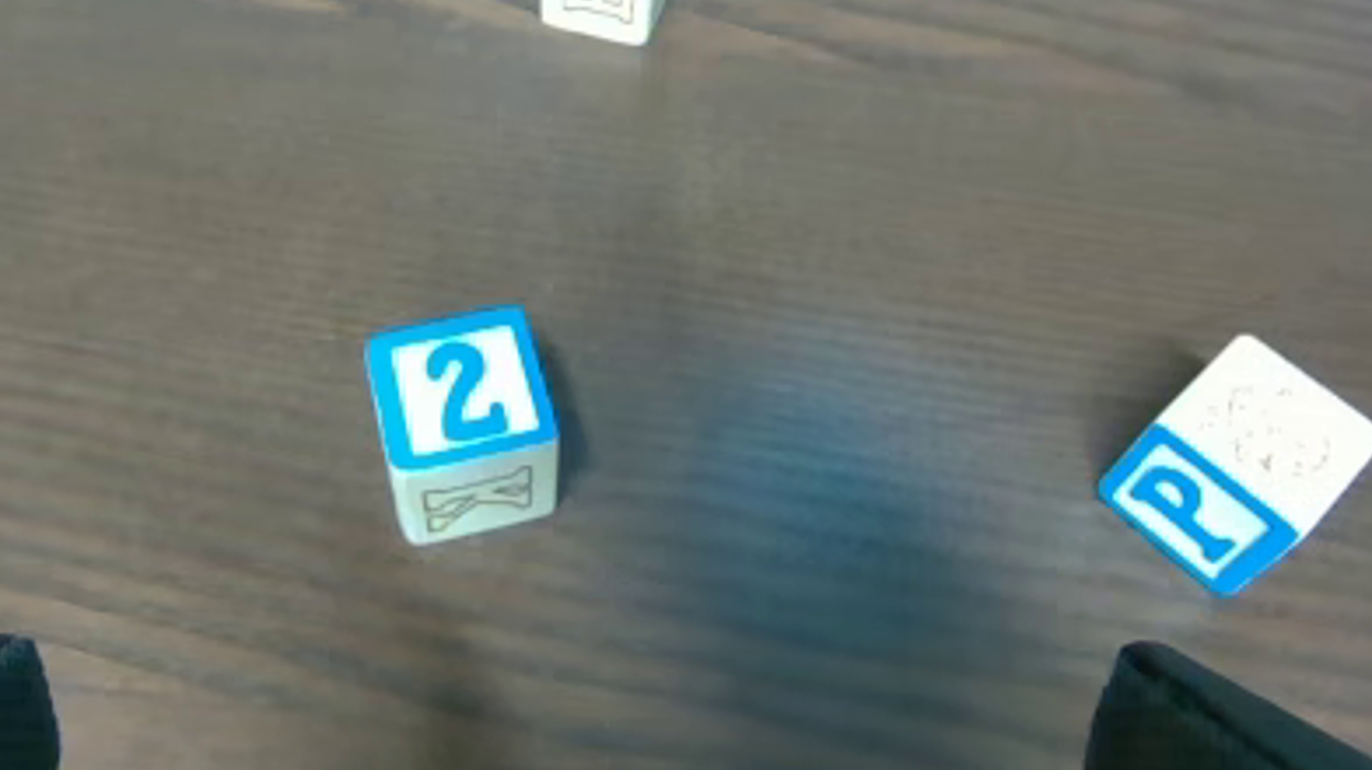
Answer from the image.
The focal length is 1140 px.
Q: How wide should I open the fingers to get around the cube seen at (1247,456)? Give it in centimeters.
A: It measures about 4.1 cm.
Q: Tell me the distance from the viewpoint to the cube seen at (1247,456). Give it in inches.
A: Its depth is about 7.8 in.
